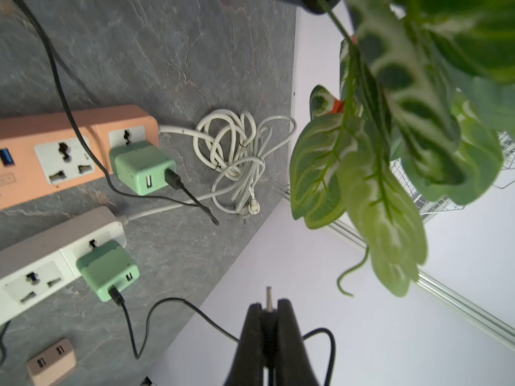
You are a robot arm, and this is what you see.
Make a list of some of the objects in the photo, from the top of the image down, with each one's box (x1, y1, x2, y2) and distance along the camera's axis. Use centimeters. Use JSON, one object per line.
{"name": "coiled white power cord", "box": [119, 109, 296, 224], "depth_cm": 41.1}
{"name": "green USB charger", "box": [109, 141, 176, 196], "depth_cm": 19.2}
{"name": "black USB cable", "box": [164, 169, 219, 225], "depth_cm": 20.3}
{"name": "green USB charger", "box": [76, 240, 139, 302], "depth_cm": 22.6}
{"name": "black USB cable", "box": [108, 286, 336, 386], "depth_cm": 21.6}

